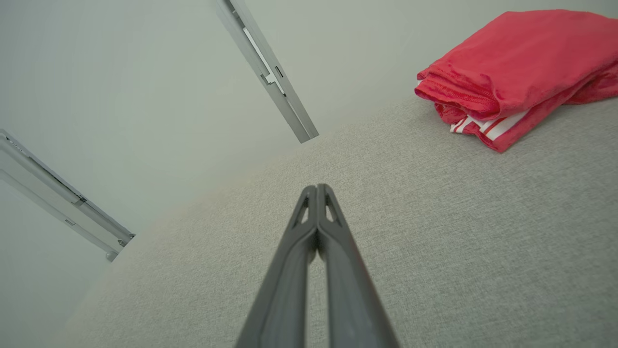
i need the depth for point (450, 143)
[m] 0.269
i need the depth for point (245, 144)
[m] 0.866
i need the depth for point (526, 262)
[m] 0.156
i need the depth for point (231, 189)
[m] 0.495
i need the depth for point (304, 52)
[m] 0.682
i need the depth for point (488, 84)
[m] 0.234
